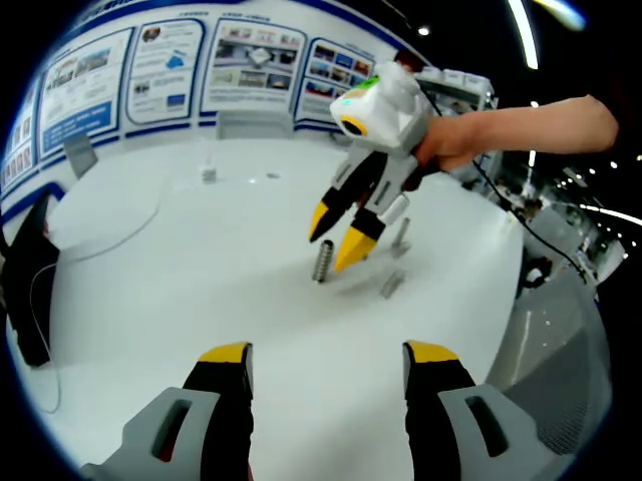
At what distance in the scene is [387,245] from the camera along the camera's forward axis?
362mm

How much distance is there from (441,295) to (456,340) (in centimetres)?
8.1

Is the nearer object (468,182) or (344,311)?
(344,311)

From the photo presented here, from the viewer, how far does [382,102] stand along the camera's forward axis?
135 millimetres

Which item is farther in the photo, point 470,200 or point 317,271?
point 470,200

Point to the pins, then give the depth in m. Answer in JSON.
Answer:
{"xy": [322, 263], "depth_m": 0.237}

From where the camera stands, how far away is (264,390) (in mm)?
139

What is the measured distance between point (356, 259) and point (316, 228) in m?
0.058

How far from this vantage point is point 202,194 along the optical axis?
37.2 centimetres

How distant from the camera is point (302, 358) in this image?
17.2cm

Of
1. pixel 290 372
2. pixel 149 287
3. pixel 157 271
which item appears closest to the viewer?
pixel 290 372

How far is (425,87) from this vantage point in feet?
6.614

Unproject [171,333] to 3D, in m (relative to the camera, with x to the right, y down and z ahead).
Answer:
(-0.147, 0.084, 0.151)

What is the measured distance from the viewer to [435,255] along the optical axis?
1.215ft

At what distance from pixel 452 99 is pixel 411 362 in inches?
165.41

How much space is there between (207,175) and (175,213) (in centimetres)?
13.1

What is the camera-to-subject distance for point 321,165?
68.9cm

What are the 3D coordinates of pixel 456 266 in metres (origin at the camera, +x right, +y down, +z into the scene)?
(0.258, 0.041, 0.357)
